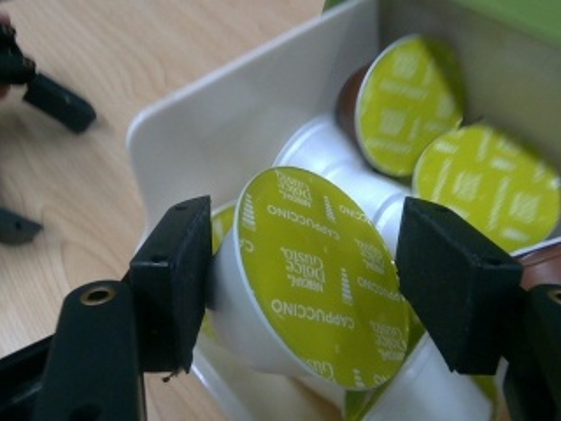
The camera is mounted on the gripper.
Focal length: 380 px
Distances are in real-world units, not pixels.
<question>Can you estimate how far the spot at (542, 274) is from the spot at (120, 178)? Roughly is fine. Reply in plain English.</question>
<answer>Roughly 22 centimeters.</answer>
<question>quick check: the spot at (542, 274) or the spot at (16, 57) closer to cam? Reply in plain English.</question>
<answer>The spot at (542, 274), it seems.</answer>
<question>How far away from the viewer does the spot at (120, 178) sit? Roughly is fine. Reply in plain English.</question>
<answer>Estimated at 24 centimeters.</answer>
